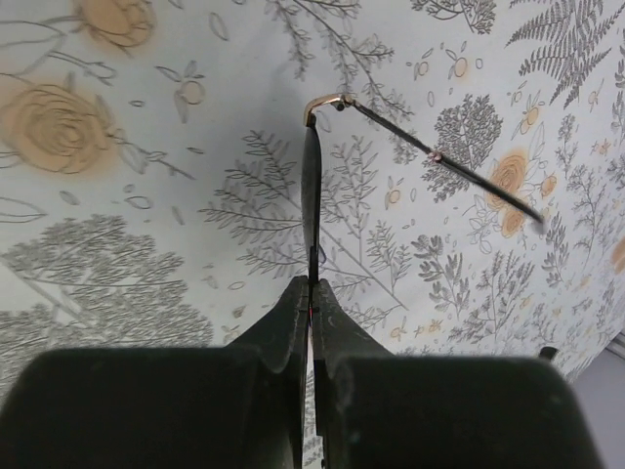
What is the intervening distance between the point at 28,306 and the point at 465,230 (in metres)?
0.239

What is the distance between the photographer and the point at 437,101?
0.635ft

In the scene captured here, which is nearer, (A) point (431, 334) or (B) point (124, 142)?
(B) point (124, 142)

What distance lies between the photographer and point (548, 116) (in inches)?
9.83

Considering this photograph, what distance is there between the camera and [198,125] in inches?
5.47

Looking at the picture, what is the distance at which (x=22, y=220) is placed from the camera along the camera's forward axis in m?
0.123

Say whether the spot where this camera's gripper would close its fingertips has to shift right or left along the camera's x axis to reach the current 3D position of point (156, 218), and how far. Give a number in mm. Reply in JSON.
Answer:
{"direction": "left", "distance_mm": 58}

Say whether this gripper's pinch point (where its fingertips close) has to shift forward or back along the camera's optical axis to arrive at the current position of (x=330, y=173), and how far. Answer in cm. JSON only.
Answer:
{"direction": "forward", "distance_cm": 3.0}

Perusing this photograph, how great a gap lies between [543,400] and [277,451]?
0.142 feet

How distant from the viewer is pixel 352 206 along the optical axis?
0.195 metres

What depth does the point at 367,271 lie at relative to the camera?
0.223 m

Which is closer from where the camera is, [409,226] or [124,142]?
[124,142]

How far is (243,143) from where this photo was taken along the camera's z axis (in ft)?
0.494

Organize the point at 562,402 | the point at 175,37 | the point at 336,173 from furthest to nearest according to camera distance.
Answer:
the point at 336,173
the point at 175,37
the point at 562,402

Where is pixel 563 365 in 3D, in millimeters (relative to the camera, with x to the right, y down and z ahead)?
(349, 178, 525)

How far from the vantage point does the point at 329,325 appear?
9.5cm

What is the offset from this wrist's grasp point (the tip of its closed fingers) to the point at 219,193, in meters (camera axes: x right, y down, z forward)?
(-0.037, -0.037, 0.006)

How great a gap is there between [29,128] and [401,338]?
0.795 ft

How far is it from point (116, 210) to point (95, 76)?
45 mm

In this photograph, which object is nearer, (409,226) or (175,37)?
(175,37)

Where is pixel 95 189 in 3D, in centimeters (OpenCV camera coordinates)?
(-7.5, -1.7, 13.0)

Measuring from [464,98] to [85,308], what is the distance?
8.08 inches

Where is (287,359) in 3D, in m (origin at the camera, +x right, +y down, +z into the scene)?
(-0.005, 0.023, 0.073)

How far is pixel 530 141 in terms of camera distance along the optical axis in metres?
0.251

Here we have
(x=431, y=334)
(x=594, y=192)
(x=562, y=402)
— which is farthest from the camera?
(x=594, y=192)

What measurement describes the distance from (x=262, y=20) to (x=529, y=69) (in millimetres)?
169

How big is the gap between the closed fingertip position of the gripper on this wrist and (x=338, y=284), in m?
0.068
